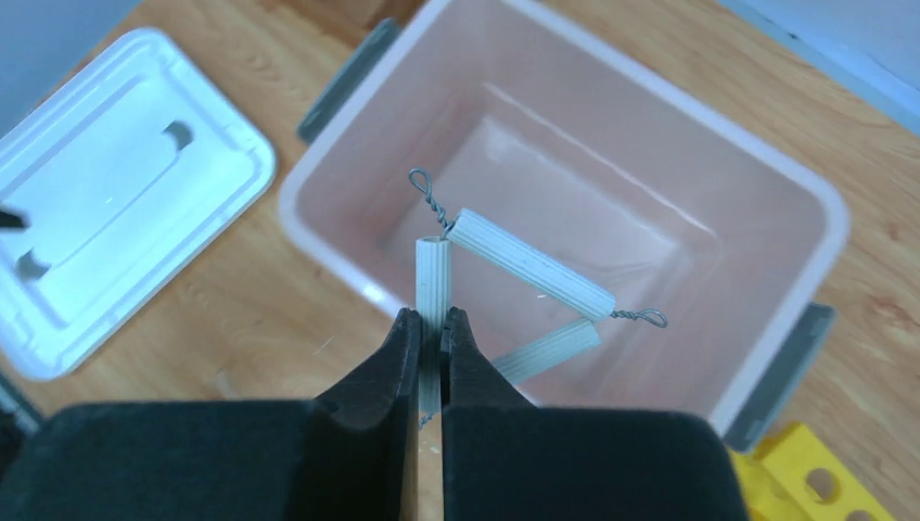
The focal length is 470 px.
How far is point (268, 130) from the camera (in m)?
0.448
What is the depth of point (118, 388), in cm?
41.7
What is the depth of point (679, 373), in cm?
31.0
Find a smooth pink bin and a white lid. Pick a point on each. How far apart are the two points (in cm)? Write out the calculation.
Smooth pink bin: at (563, 143), depth ~ 39.6 cm
White lid: at (139, 162), depth ~ 44.5 cm
Difference across the image ~ 39.6 cm
Depth difference = 44.5 - 39.6 = 4.9 cm
Straight-line distance = sqrt(difference across the image**2 + depth difference**2) = sqrt(39.6**2 + 4.9**2) = 39.9 cm
